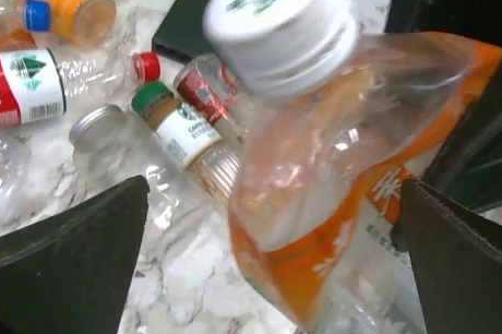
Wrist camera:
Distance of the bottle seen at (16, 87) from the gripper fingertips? About 0.314 m.
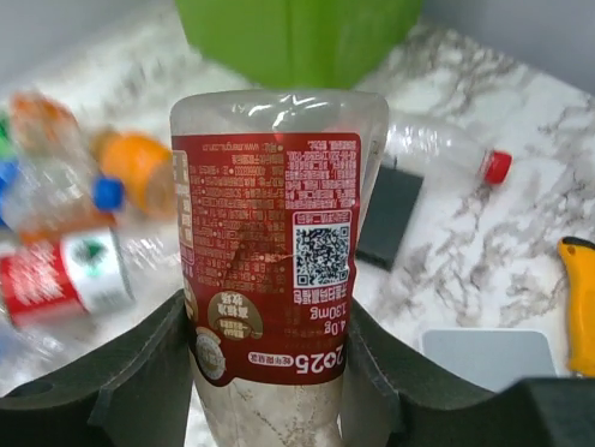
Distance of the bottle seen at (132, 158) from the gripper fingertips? About 0.328 m.
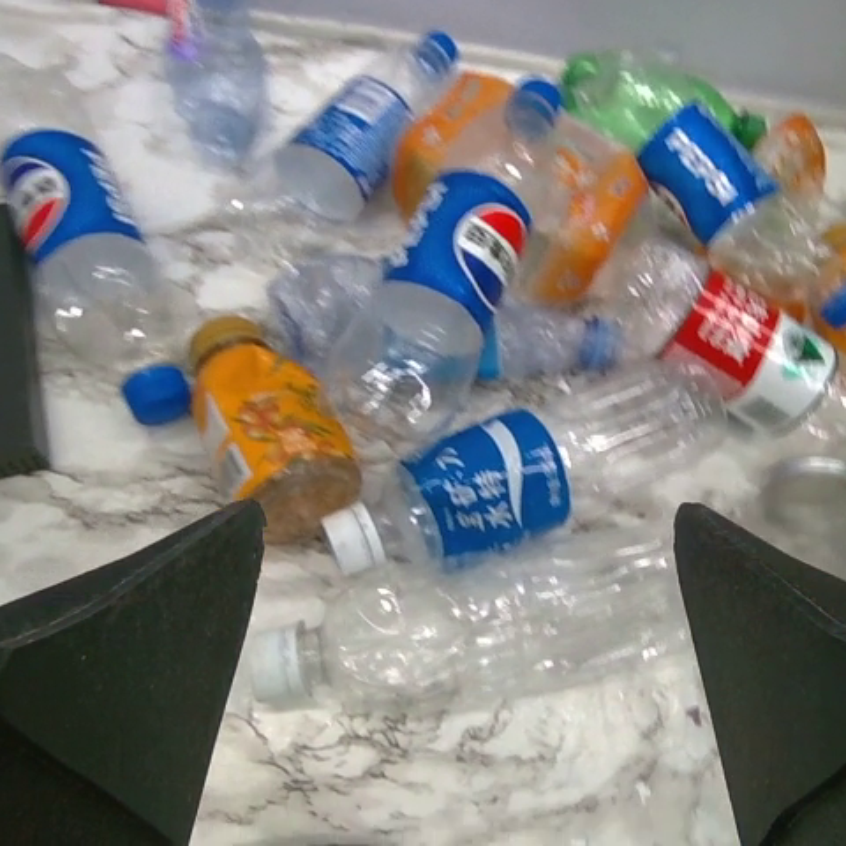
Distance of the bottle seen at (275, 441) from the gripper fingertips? About 0.179 m.
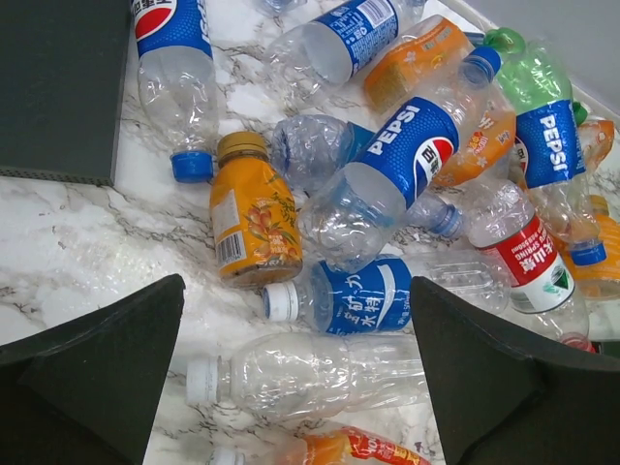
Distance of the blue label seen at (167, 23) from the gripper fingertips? About 0.239 m.
